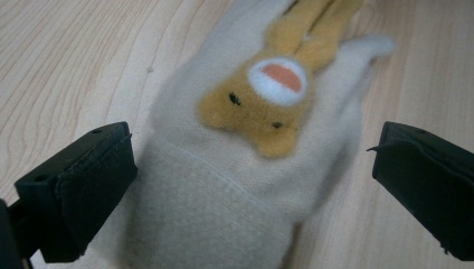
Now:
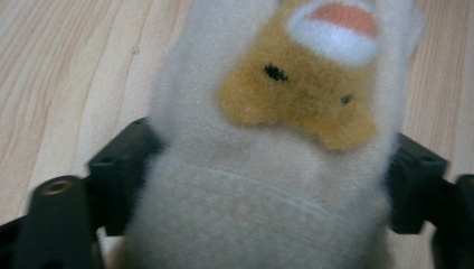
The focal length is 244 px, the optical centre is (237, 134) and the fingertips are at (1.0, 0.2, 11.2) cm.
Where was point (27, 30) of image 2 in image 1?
[62, 47]
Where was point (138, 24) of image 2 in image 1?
[152, 48]
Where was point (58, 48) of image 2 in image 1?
[87, 64]
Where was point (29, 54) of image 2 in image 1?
[64, 67]
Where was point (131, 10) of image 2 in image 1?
[147, 37]
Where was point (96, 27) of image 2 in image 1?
[119, 49]
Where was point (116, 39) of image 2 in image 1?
[135, 59]
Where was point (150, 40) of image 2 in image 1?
[162, 62]
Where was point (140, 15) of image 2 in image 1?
[154, 41]
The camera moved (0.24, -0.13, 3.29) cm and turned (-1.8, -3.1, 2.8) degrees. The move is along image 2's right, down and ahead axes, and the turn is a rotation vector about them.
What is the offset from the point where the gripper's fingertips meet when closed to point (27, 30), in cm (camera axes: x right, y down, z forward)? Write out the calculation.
Same point in image 1: (62, 47)
Lens distortion: small
Corrected for the turn = (62, 47) rotated by (1.8, 3.1, -2.8) degrees = (75, 50)
Shift in x = 75 - 27 = 48 px
Pixels from centre = 75 - 237 = -162 px
Depth = (focal length · move right - pixels from centre · move ahead) / shift = (244 · 0.24 - (-162) · 3.29) / 48 = (58.56 - (-532.98)) / 48 = 591.54 / 48 = 12.3 cm
Right of the camera = (x - centre x) · depth / focal length = (27 - 237) · 12.3 / 244 = -10.6 cm
Down from the camera = (y - centre y) · depth / focal length = (30 - 134) · 12.3 / 244 = -5.2 cm
From the fingertips = (right, down, depth) - fingertips = (-10.6, -5.2, 12.3) - (1.0, 0.2, 11.2) = (-11.6, -5.4, 1.1) cm
Between the fingers? no
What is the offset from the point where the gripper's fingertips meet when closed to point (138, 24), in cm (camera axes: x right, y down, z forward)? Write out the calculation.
Same point in image 1: (152, 48)
Lens distortion: small, but the parallax is too slight for a reliable depth
Depth by eye ≈ 12.3 cm
Right of the camera = (x - centre x) · depth / focal length = (138 - 237) · 12.3 / 244 = -5.0 cm
Down from the camera = (y - centre y) · depth / focal length = (24 - 134) · 12.3 / 244 = -5.5 cm
From the fingertips = (right, down, depth) - fingertips = (-5.0, -5.5, 12.3) - (1.0, 0.2, 11.2) = (-6.0, -5.7, 1.1) cm
Between the fingers? no
